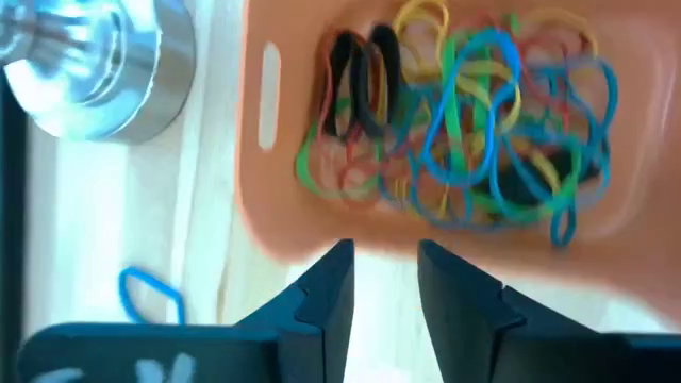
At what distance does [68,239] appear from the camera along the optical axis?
0.278 metres

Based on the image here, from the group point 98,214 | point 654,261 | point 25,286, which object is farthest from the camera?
point 25,286

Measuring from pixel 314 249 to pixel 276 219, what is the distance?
0.024 m

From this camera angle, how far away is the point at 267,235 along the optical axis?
152 mm

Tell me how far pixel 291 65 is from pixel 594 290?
20.1 centimetres

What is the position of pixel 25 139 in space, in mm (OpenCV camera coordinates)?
(-258, -45, 276)

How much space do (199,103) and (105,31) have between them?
6.3cm

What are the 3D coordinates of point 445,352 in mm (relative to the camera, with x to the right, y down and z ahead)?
(24, 37, 82)

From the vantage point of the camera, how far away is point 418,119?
181 millimetres

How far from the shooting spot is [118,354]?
0.118ft

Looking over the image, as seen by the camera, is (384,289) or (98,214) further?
(98,214)

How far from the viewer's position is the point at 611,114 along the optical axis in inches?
6.50

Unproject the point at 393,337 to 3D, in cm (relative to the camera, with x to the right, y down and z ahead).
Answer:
(3.2, 9.1, 22.0)

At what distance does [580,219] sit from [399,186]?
0.095m

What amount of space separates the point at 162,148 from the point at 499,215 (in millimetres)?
226

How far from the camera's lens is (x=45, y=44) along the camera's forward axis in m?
0.186

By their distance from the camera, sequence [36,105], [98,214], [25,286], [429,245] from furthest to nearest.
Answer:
[25,286]
[98,214]
[36,105]
[429,245]

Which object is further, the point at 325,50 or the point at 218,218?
the point at 218,218

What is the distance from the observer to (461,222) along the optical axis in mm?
185

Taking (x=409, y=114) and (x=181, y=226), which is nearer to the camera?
(x=409, y=114)

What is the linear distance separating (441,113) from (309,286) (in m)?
0.128

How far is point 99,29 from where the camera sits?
0.650 ft

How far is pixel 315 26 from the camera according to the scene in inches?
6.70
